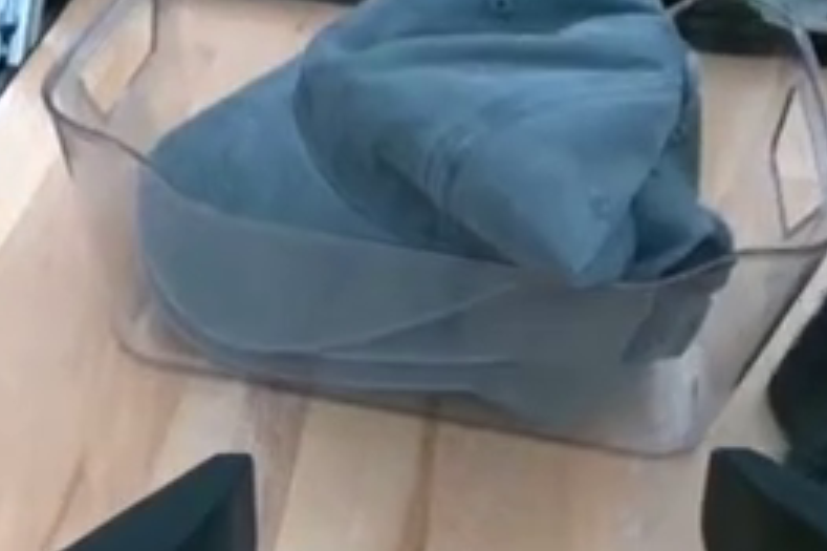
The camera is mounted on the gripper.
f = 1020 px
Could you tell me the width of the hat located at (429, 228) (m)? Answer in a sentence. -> In reality, the hat located at (429, 228) is 0.186 meters wide.
